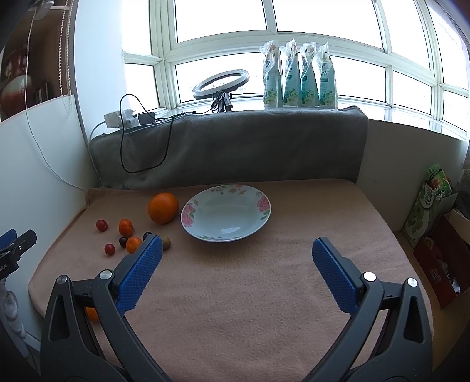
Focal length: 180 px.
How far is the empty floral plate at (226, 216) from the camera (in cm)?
35.2
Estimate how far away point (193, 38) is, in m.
0.841
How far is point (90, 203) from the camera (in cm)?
47.1
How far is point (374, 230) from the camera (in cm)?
27.3
